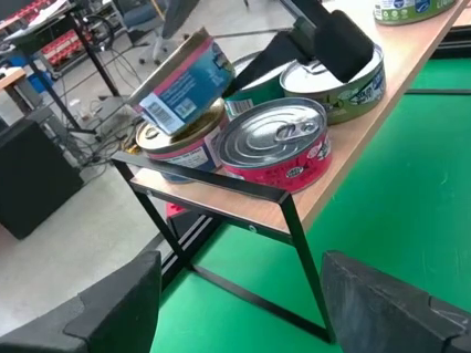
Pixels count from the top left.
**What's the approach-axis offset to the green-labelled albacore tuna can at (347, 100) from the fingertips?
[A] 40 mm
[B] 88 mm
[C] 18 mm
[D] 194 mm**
[D] 194 mm

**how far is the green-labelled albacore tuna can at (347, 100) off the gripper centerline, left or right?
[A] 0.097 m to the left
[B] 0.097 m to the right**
[B] 0.097 m to the right

